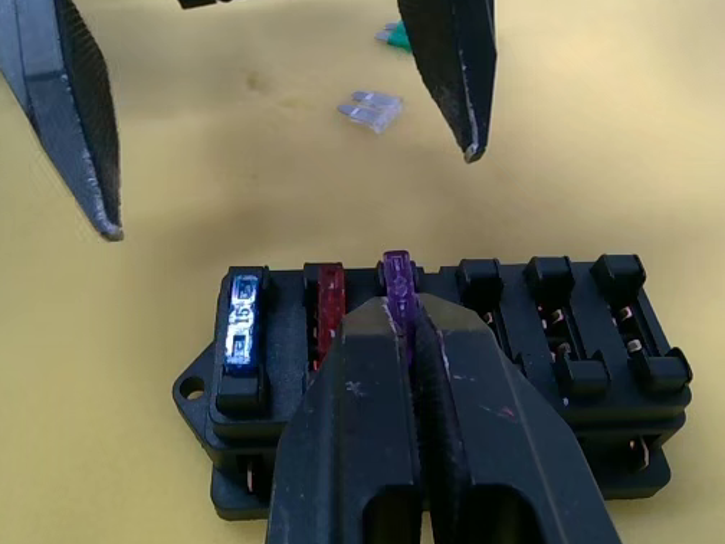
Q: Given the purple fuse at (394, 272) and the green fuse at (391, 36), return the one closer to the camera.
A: the purple fuse
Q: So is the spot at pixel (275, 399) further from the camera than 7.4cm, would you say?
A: yep
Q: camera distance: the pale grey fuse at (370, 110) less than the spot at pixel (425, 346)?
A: nope
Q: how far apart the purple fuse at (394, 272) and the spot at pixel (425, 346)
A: about 2.9cm
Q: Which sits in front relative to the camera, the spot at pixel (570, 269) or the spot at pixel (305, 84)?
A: the spot at pixel (570, 269)
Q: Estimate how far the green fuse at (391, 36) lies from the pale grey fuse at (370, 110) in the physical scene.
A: about 4.0cm
